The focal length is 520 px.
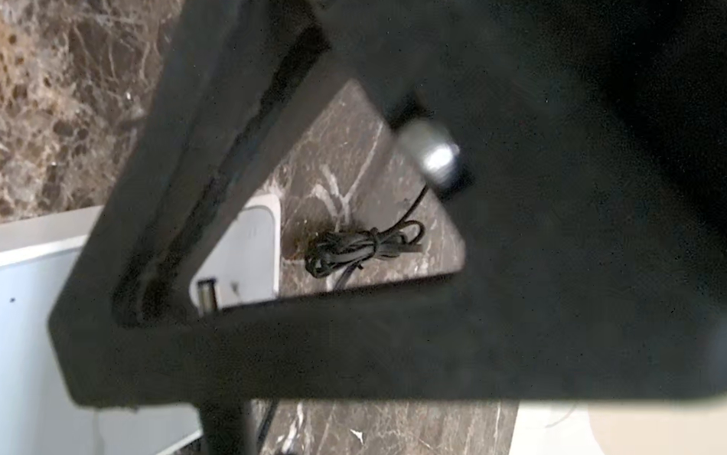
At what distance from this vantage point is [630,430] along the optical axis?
520 mm

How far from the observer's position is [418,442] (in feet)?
1.160

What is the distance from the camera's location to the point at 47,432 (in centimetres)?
11.6

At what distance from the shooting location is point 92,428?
4.98 inches

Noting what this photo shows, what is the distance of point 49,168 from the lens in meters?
0.122

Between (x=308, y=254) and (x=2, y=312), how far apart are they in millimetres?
133

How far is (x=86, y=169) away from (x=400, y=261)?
0.603ft

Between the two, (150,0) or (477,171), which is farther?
(150,0)

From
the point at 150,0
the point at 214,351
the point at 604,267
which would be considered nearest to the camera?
the point at 604,267

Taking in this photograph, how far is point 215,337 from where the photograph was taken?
0.062m

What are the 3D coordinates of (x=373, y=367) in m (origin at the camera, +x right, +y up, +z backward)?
(0.000, -0.012, -0.052)

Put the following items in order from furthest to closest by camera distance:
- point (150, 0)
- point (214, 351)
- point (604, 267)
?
point (150, 0), point (214, 351), point (604, 267)

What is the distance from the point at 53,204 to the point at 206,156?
87 mm

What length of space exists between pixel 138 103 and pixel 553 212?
0.131 meters

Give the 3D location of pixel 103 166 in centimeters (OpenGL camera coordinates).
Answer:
(-7.4, 1.6, -13.5)

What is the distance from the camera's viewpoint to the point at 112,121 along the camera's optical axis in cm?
13.4

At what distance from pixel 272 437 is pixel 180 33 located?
203mm

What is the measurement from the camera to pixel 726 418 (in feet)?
1.601

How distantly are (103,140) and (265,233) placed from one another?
0.057m

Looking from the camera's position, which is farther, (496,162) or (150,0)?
(150,0)

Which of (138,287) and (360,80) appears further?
(138,287)

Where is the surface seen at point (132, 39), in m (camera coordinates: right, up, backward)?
(-0.066, 0.050, -0.134)

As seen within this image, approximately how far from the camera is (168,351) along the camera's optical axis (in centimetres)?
6.5
